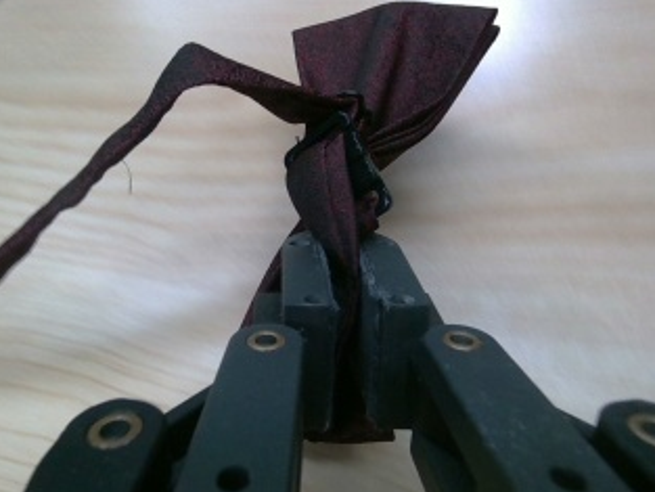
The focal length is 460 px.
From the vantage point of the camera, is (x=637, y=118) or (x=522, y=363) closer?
(x=522, y=363)

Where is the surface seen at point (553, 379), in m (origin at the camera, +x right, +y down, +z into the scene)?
(0.059, 0.035, 0.123)

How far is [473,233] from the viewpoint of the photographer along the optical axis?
0.466 feet

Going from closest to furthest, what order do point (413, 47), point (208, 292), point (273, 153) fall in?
point (413, 47), point (208, 292), point (273, 153)

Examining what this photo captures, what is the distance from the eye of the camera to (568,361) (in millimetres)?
124

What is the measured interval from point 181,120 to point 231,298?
75 millimetres

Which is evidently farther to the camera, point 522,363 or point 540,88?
point 540,88

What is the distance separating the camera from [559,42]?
0.565 feet

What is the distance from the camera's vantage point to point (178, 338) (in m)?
0.132

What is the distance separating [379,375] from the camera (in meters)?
0.078

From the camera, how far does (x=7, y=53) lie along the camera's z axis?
0.639 feet

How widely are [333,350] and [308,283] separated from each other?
0.50 inches

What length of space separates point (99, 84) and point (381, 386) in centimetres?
17.0

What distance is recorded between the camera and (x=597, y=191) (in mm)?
145

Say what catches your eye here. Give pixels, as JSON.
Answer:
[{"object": "dark red bow tie", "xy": [402, 68]}]

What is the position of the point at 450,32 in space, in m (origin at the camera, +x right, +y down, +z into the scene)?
(0.029, -0.050, 0.109)

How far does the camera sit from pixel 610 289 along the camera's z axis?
5.20 inches

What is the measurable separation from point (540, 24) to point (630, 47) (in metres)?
0.032
